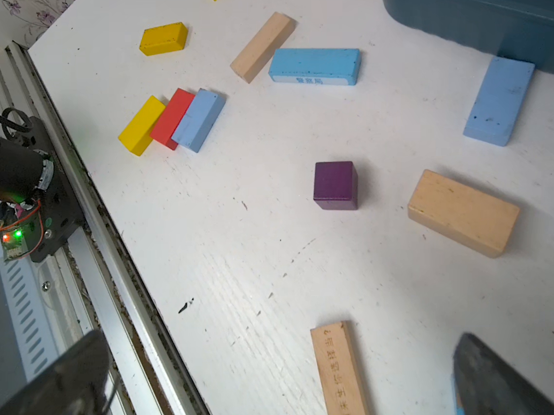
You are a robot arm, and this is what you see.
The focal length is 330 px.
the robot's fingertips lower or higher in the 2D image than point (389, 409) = higher
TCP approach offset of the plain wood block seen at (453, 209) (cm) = 11.7
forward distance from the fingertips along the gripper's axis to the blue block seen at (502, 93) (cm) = 17.8
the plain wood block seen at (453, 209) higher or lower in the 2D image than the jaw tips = higher
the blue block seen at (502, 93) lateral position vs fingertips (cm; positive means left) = -16.1
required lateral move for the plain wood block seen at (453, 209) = right
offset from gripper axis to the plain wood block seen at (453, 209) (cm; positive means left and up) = [-11.0, -3.1]
